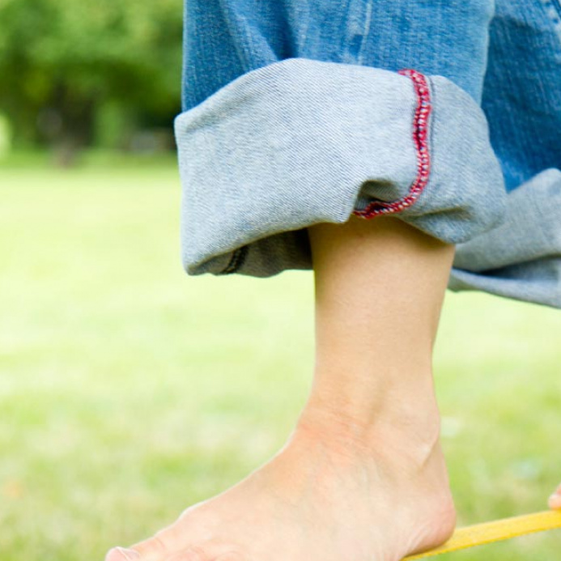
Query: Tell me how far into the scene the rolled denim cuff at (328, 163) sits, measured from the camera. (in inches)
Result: From the lens, the rolled denim cuff at (328, 163) is about 36.4 inches away.
